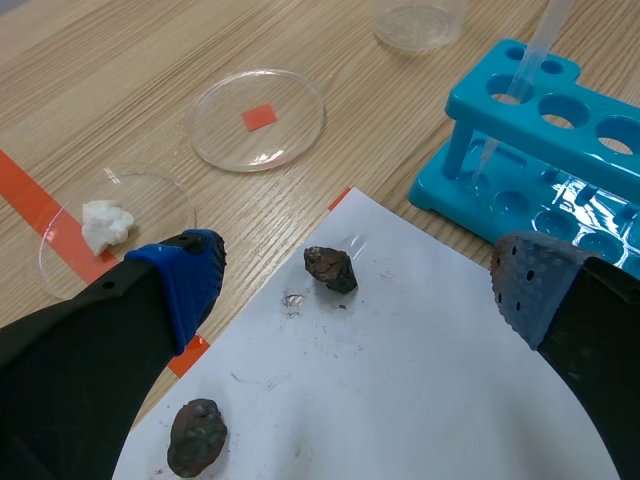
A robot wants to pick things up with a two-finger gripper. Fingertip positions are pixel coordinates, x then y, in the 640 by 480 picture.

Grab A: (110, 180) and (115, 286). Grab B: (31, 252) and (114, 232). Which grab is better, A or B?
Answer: A

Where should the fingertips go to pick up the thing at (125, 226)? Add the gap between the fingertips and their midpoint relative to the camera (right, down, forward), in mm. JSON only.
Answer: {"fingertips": [[73, 240], [155, 218]], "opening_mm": 48, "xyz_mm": [-120, -10, 224]}

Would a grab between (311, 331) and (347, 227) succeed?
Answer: Yes

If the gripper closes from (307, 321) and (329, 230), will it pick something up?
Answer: Yes

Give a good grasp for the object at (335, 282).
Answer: [[316, 311], [339, 242]]

